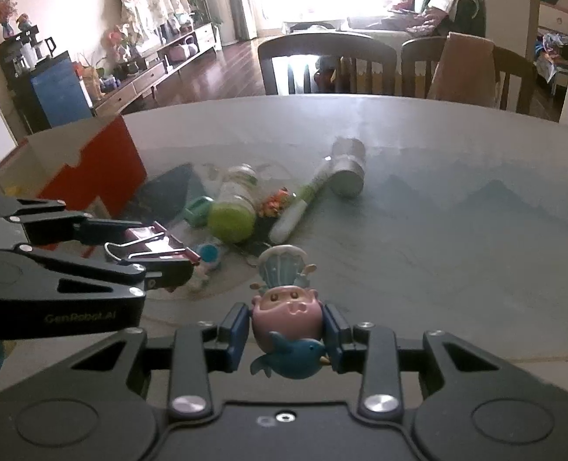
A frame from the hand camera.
I need the depth offset of the spot @ (171, 63) relative to the spot @ (424, 19), please. Answer in meters. Answer in JSON.
=> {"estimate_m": 1.72}
0.8 m — is the surface at (287, 166) closer than that to the camera? Answer in JSON.
=> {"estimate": true}
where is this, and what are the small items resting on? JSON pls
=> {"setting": "room in a home", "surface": "large pale tabletop"}
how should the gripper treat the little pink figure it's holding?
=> Keep the grip light and steady so the figure doesn't get squeezed or slip out.
What distance separates the surface at (48, 12) from the camera? Answer in meters. Answer in JSON.
=> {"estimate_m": 1.72}
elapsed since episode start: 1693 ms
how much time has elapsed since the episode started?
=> 1693 ms have elapsed since the episode started.
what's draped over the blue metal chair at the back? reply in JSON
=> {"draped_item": "pinkish-brown cloth or garment", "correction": "the chair is dark brown and looks wooden, not blue metal"}
